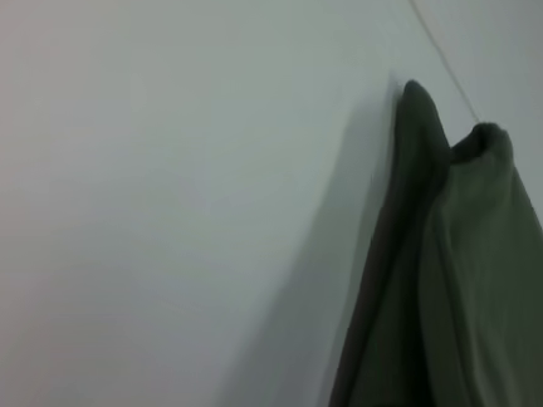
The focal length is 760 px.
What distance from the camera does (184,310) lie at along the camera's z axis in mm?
180

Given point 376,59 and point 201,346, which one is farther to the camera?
point 376,59

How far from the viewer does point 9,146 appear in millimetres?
151

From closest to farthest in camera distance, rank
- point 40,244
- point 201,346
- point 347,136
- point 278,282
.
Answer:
1. point 40,244
2. point 201,346
3. point 278,282
4. point 347,136

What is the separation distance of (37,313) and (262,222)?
0.270 feet

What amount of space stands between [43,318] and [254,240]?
0.247ft

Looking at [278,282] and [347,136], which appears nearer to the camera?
[278,282]

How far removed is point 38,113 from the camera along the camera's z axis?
0.16m

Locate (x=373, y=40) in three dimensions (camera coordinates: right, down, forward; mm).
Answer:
(42, -68, 316)

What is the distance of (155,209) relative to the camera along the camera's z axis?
0.18m

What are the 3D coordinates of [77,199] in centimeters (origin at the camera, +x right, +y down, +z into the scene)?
(-4.1, -0.1, 16.2)

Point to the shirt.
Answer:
(455, 313)

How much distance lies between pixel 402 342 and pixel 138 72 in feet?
0.41

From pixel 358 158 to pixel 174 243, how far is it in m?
0.11

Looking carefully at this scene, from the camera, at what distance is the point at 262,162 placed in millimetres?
224

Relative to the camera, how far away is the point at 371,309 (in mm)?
251

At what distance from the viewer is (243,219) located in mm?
209

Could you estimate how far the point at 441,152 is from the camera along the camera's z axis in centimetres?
31.1
